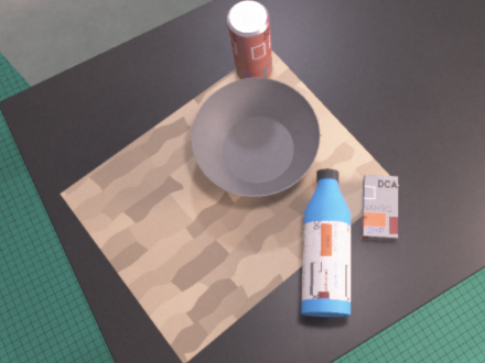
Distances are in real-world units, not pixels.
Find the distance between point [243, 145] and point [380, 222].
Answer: 214 millimeters
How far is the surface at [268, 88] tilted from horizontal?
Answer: 61°
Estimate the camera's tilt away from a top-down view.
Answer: 19°
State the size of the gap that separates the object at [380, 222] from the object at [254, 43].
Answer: 200 millimeters
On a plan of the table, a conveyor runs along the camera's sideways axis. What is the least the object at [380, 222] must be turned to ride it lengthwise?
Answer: 85°
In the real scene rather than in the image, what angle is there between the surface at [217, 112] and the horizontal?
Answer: 56°
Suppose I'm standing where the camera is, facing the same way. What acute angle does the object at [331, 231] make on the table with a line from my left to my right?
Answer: 86°
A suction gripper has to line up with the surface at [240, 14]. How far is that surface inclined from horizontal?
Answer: 0°
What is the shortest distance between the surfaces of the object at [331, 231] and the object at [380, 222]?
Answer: 17 millimeters
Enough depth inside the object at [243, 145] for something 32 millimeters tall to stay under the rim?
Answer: Yes
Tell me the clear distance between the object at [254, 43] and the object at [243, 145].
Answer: 17 millimeters
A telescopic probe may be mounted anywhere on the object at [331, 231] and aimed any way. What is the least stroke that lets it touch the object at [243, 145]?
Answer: 14 millimeters
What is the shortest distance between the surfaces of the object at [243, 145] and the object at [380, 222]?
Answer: 73 millimeters
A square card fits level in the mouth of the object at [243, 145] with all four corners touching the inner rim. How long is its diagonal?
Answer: 164 millimeters
